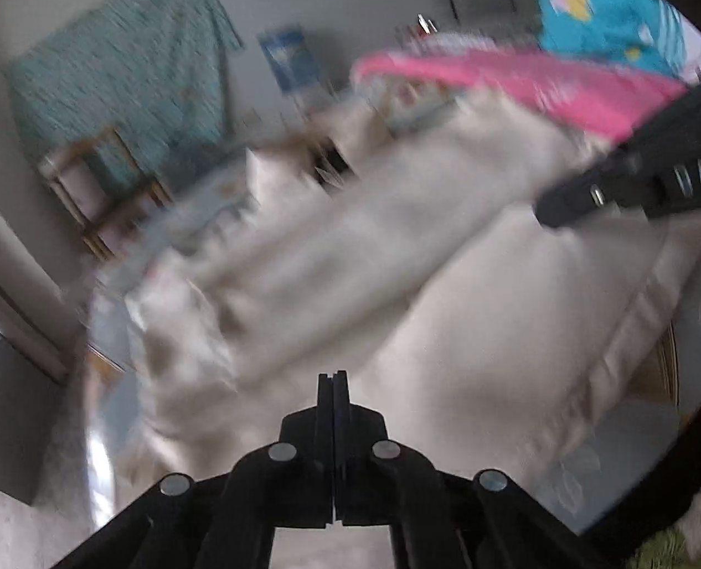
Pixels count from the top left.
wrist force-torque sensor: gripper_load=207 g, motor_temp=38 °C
Query: Could you estimate how far the jacket at pixel [381, 273] is from the camera?
Result: approximately 23.0cm
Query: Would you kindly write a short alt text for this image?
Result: A blurry, tilted view past black gripper jaws of a cream garment spread on a table in a room.
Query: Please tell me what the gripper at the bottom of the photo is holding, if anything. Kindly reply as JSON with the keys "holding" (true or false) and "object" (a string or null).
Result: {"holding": false, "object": null}
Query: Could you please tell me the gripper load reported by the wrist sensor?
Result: 207 g
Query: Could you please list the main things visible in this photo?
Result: Cream garment, table, black gripper parts, pink fabric, bright blue patterned item, wooden chair, teal hanging cloth
